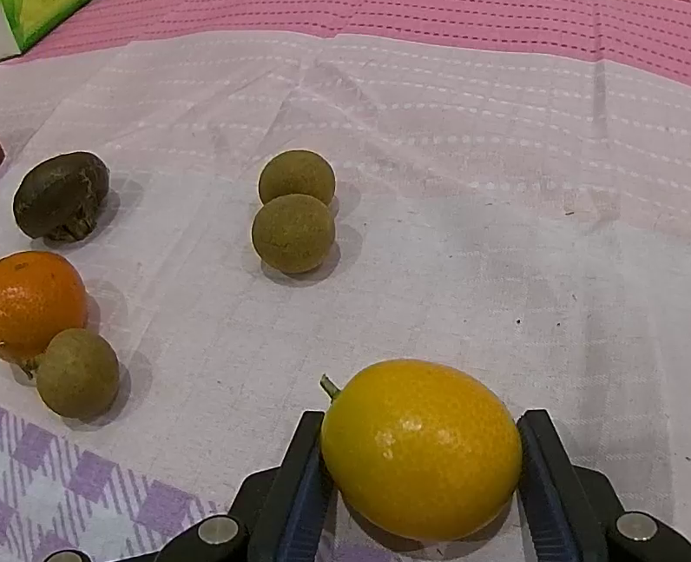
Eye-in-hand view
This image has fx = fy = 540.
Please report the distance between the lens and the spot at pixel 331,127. Approx. 21.7 cm
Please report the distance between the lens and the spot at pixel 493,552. Approx. 10.4 cm
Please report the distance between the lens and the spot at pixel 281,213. Approx. 15.7 cm
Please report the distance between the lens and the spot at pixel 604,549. Approx. 6.7 cm
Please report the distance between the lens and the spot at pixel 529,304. Approx. 14.6 cm
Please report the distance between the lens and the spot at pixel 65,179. Approx. 17.6 cm
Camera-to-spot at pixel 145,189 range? Approx. 20.7 cm
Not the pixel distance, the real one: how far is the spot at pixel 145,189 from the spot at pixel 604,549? Approx. 20.1 cm
